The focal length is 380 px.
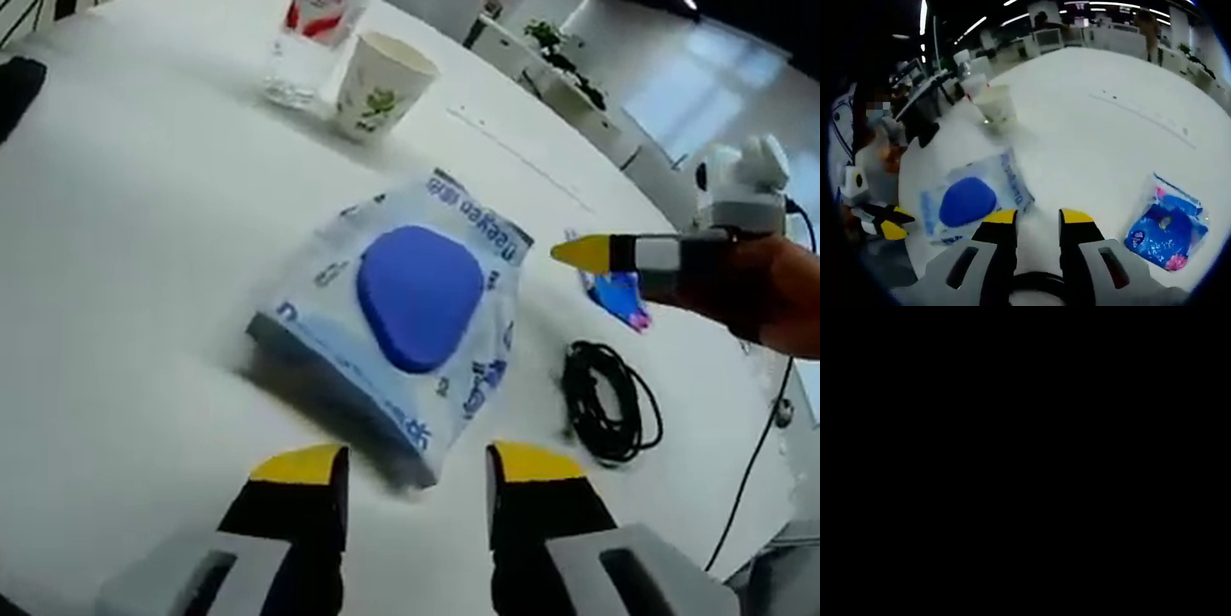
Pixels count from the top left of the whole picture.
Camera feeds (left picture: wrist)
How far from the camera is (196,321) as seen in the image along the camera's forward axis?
0.145 metres

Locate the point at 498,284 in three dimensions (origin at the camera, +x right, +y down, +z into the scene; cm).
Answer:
(6.3, -1.7, 26.0)

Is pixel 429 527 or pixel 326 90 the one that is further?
pixel 326 90

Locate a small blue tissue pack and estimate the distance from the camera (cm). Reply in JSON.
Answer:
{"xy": [622, 299], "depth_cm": 39.3}

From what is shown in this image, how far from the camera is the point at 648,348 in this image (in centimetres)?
38.4

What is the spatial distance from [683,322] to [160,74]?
0.790 m

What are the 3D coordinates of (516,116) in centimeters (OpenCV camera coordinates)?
(20.2, -35.7, 62.9)

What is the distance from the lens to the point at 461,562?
14.7cm

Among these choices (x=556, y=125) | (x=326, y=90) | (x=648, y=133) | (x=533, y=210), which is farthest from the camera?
(x=648, y=133)

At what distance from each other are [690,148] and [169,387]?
3.706m

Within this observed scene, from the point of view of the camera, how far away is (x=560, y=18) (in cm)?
418.4

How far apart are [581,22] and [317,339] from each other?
679.6cm

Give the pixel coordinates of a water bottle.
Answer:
(317, 17)

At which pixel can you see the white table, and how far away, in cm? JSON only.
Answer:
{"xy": [104, 321], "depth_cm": 11.9}

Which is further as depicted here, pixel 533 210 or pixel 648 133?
pixel 648 133

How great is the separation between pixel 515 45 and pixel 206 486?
10.852 ft

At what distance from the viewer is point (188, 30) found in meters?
0.255

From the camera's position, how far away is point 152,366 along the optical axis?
0.125 meters

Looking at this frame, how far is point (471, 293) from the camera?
23.6 cm

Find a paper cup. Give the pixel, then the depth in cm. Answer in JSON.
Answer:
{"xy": [379, 84], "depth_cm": 24.1}

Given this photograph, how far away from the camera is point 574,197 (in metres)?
0.529

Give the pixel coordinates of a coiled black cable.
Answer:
(608,401)
